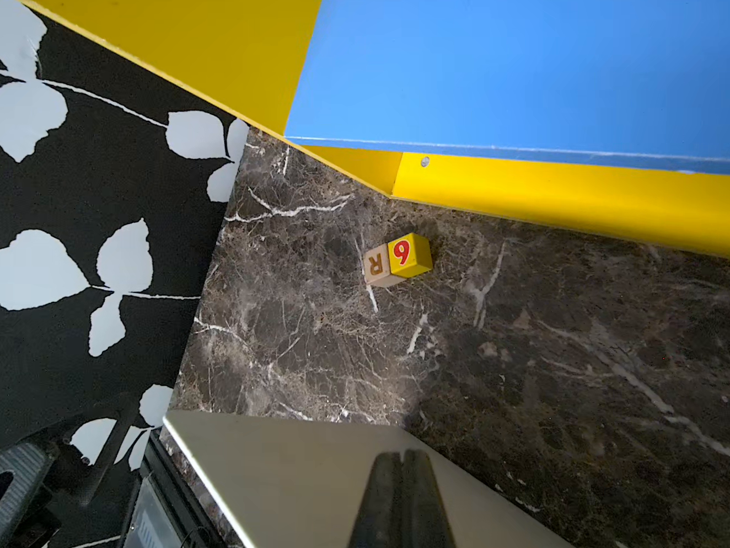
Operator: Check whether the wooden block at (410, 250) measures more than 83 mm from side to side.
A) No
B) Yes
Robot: A)
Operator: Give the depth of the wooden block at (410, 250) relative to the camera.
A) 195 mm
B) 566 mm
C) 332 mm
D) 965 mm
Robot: C)
